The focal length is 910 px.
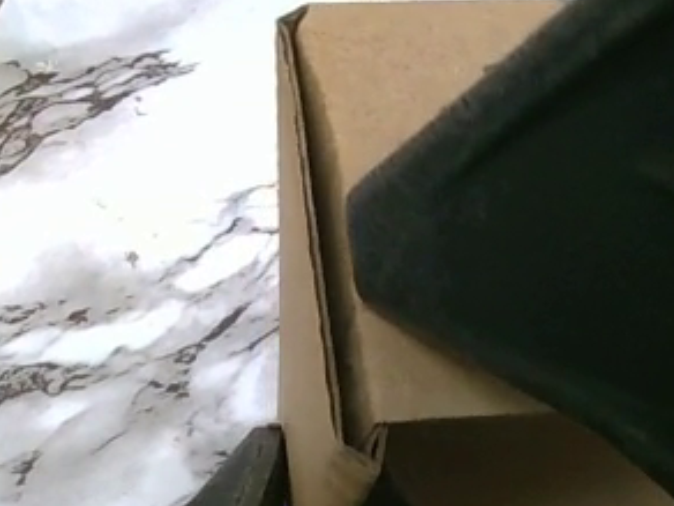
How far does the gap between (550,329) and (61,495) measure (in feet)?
0.458

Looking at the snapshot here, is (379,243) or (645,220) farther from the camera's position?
(379,243)

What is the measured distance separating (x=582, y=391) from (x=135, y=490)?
5.25 inches

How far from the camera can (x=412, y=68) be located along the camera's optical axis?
106 millimetres

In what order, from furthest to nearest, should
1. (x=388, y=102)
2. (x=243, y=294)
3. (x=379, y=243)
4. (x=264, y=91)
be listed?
(x=264, y=91) > (x=243, y=294) > (x=388, y=102) > (x=379, y=243)

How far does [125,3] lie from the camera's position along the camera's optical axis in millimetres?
254

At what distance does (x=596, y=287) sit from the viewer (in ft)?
0.206

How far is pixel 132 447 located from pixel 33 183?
0.238 feet

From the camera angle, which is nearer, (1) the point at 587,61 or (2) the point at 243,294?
(1) the point at 587,61

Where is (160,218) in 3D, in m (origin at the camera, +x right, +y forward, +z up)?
(-0.042, 0.217, 0.008)

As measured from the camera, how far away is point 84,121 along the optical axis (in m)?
0.232

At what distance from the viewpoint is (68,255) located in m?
0.210

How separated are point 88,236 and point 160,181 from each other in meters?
0.022

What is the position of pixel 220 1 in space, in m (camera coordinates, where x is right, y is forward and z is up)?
(-0.032, 0.257, 0.069)

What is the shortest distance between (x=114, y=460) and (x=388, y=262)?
0.411ft

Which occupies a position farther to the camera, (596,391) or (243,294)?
(243,294)

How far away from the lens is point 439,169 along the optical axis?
2.68 inches

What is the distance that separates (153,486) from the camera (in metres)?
0.182

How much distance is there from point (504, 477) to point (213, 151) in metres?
0.108

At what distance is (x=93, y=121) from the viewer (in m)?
0.232

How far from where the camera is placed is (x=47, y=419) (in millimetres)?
189

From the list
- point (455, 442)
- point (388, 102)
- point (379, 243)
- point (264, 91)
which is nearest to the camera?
point (379, 243)

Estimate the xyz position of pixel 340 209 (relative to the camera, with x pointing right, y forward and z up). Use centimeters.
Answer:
(0.0, 9.3, 0.4)
